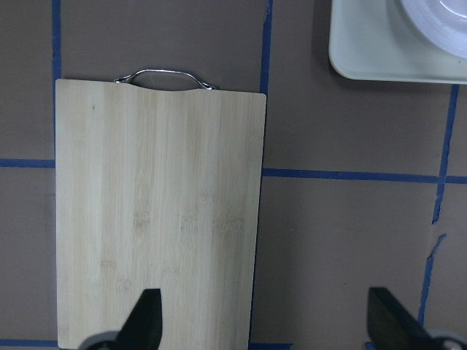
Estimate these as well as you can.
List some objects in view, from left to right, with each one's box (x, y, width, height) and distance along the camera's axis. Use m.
wooden cutting board: [56, 79, 210, 271]; 0.398 m
white plastic tray: [329, 0, 138, 84]; 0.395 m
white plate: [401, 0, 66, 58]; 0.398 m

